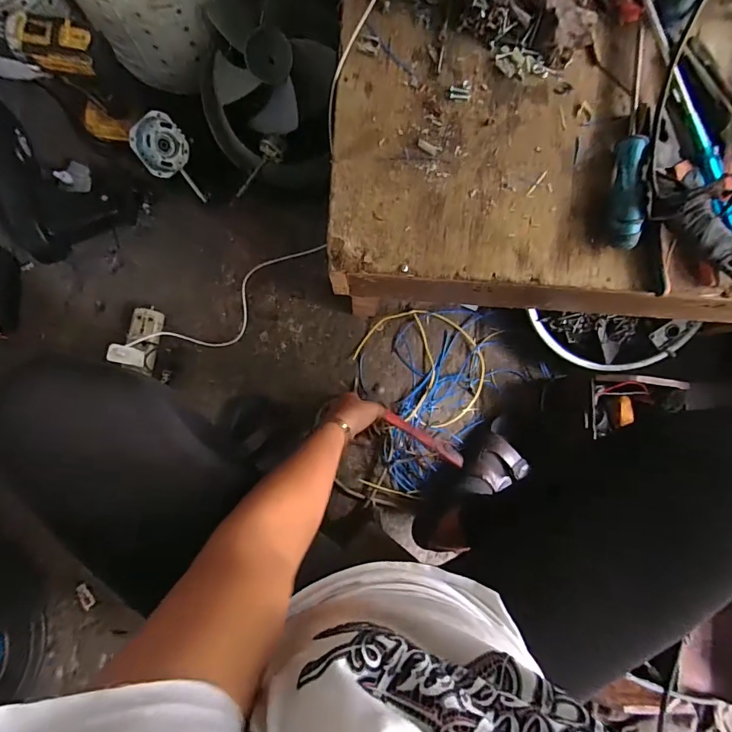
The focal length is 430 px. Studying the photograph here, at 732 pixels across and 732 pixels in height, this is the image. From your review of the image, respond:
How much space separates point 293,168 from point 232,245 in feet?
0.552

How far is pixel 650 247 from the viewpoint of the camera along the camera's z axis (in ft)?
1.437

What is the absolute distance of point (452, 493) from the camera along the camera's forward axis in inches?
26.64

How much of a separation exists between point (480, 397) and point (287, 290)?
0.390 meters

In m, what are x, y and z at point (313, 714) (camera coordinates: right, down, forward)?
(-0.025, 0.167, 0.208)

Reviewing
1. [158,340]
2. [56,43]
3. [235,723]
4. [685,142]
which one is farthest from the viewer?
[158,340]

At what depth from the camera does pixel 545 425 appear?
74.8cm

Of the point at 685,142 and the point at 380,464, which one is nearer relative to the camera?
the point at 685,142

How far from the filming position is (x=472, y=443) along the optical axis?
0.731 meters

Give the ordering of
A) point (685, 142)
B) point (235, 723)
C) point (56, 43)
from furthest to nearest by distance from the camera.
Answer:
point (56, 43) > point (685, 142) > point (235, 723)

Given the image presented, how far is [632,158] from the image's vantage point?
1.403ft

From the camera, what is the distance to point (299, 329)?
771 millimetres

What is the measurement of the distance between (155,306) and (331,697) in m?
0.701

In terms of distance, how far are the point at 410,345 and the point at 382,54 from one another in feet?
1.414

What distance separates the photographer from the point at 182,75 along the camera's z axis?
0.688 m

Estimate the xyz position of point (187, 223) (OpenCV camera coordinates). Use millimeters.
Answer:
(-314, -250, 760)

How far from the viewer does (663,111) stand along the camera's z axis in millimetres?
445

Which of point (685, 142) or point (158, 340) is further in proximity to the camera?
point (158, 340)

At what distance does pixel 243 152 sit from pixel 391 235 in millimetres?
406

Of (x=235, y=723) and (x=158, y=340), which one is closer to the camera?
(x=235, y=723)

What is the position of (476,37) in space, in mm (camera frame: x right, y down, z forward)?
(116, -345, 454)

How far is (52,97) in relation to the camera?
757mm

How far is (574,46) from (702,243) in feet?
0.798
